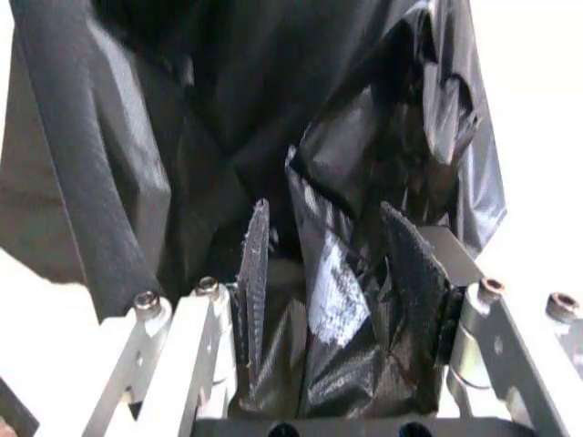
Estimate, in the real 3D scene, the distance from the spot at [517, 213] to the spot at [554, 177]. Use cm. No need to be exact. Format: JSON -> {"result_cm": 3}
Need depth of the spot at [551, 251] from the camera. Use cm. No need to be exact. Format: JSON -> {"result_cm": 22}
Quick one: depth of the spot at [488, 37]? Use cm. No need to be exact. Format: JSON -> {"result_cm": 21}
